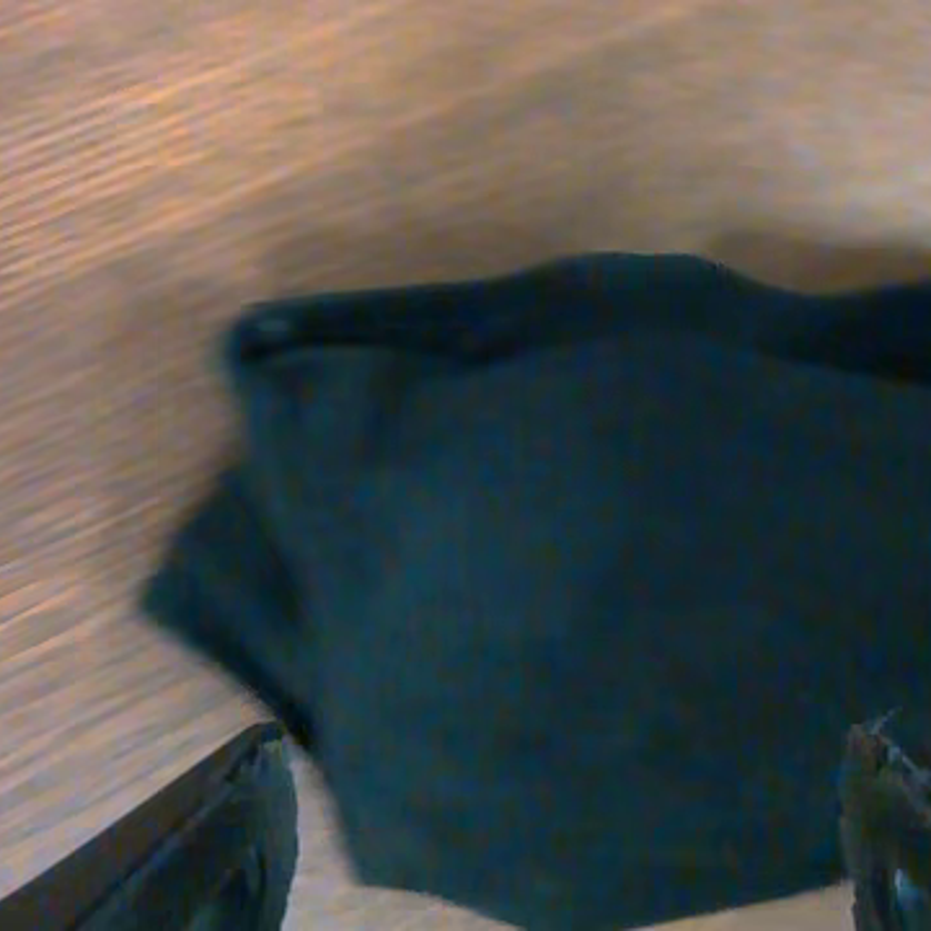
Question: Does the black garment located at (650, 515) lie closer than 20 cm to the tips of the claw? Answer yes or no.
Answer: Yes

